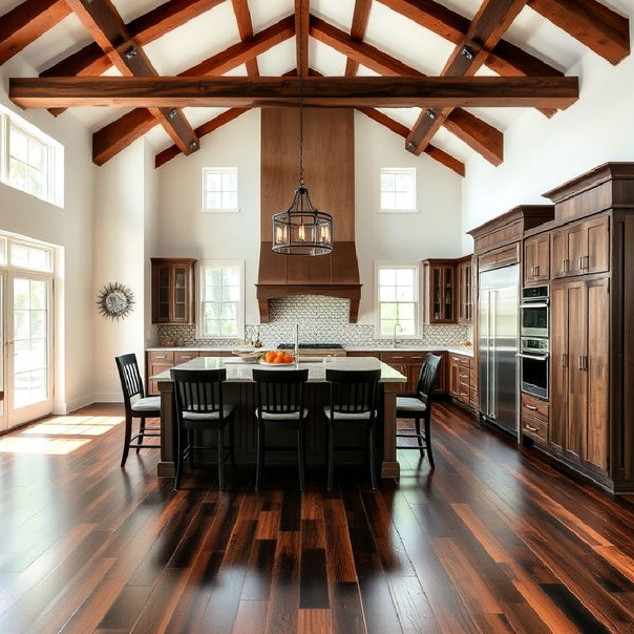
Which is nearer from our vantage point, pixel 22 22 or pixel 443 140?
pixel 22 22

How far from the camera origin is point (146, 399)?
461 centimetres

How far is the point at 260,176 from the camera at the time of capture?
27.6 feet

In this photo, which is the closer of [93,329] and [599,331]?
[599,331]

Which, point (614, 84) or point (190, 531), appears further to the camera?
point (614, 84)

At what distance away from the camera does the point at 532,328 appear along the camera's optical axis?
5162mm

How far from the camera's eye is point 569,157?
18.9ft

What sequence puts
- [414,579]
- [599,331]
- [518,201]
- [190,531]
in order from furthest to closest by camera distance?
[518,201] → [599,331] → [190,531] → [414,579]

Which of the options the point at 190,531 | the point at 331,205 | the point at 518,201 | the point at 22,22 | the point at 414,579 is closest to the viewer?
the point at 414,579

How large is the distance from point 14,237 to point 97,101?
6.00 ft

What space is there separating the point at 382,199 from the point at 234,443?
19.3 ft

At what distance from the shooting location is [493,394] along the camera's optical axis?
20.0 feet

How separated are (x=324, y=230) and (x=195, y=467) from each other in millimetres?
2359

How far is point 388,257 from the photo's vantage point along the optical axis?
29.2 feet

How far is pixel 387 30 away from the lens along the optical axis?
6481 millimetres

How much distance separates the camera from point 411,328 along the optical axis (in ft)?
29.1

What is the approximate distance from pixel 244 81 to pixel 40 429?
4.67m

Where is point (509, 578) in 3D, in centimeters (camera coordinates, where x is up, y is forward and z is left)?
(-133, 258, -97)

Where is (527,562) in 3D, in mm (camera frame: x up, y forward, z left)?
(-1331, 2765, -1139)

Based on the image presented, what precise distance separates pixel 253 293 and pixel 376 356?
7.76 ft

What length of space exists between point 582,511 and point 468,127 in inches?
226

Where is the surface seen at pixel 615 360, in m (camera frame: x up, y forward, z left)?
(-0.33, 3.88, -2.24)

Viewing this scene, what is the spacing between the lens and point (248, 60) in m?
7.28
